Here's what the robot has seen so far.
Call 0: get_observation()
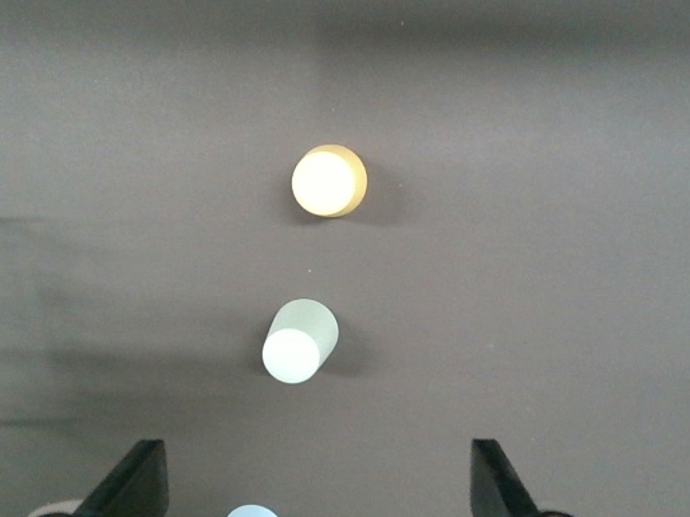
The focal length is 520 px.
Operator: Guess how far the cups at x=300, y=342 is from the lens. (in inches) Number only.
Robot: 19.3
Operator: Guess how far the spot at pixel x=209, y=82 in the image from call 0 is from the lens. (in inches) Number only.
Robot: 21.6
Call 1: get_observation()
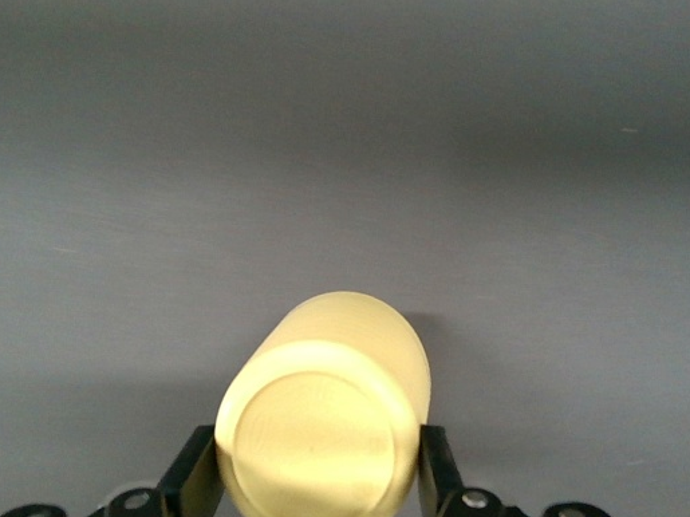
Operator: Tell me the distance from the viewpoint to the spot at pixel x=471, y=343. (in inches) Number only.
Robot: 10.2
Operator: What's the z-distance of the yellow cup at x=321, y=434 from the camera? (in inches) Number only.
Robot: 5.5
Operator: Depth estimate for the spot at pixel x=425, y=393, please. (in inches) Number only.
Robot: 7.1
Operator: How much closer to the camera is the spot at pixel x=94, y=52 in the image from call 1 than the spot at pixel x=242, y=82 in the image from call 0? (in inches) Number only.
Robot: 9.9
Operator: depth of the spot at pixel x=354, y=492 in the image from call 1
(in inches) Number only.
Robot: 5.5
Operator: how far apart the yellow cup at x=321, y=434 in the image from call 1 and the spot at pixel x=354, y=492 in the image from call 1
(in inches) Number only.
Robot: 0.7
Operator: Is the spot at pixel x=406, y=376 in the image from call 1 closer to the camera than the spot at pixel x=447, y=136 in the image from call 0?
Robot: Yes.
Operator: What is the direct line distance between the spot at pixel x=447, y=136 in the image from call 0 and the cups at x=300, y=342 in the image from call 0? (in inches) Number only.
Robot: 10.2
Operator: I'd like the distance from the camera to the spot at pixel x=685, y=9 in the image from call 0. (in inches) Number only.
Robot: 20.1
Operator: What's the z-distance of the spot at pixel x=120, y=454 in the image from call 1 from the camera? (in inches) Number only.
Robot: 10.7
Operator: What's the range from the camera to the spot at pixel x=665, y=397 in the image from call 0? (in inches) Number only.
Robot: 22.5
